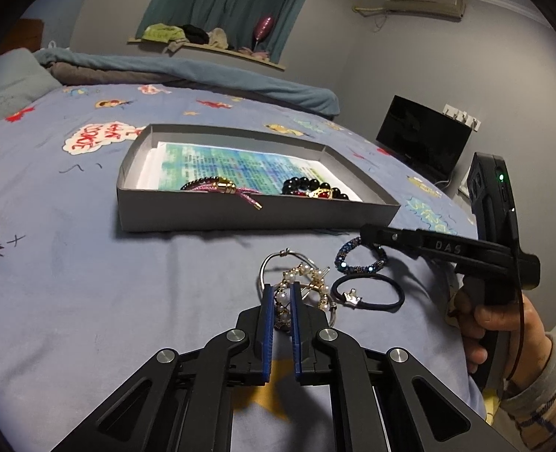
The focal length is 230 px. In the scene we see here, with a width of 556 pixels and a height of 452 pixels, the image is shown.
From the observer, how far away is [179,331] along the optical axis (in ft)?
0.327

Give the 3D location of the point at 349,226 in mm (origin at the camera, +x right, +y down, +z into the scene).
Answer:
(76, 0, 233)

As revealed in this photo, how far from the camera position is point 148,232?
150 mm

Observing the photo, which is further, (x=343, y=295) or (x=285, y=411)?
(x=343, y=295)

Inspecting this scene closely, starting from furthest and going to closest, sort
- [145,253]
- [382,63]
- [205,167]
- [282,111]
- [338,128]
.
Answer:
[382,63]
[338,128]
[282,111]
[205,167]
[145,253]

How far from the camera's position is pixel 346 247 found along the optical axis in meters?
0.198

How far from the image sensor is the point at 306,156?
380 mm

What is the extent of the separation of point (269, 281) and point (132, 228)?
4.21 inches

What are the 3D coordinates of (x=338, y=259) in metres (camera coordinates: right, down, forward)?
(0.051, 0.028, 0.184)

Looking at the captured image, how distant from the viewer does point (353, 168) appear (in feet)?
1.084

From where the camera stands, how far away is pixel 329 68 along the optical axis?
6.910ft

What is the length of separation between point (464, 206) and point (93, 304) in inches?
62.10

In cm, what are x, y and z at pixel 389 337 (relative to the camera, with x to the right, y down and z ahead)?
(7.5, 7.4, 12.7)

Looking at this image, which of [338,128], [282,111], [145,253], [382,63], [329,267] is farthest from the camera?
[382,63]

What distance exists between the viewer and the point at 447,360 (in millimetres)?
117

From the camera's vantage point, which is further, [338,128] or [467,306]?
[338,128]

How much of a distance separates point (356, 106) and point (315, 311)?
243.7 cm

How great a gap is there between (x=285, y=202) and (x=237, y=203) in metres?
0.038

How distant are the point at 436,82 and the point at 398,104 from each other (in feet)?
1.461

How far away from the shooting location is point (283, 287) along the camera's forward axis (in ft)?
0.450

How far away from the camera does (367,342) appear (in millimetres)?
120

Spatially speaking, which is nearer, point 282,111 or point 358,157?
point 358,157

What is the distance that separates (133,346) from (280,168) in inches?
11.09
